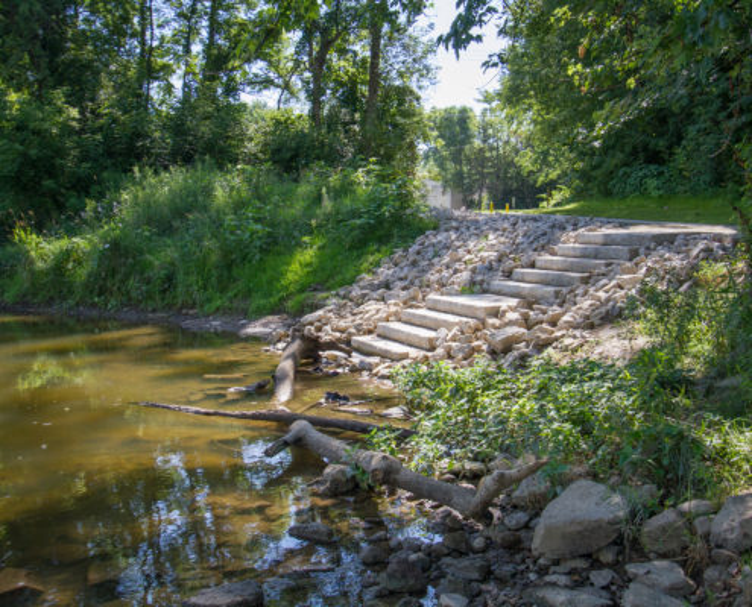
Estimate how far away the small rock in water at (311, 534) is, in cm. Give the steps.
Edges: (289, 527), (334, 537)
Actual size ≈ 25.7 cm
Size in pixels = √((334 - 289)² + (537 - 527)²) = 46 px
Focal length ≈ 600 px
Distance = focal length · actual size / size in pixels = 600 · 25.7 / 46 = 335.2 cm
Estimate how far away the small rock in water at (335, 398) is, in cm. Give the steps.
Edges: (323, 396), (349, 398)
Actual size ≈ 26.2 cm
Size in pixels = √((349 - 323)² + (398 - 396)²) = 26 px
Distance = focal length · actual size / size in pixels = 600 · 26.2 / 26 = 604.6 cm
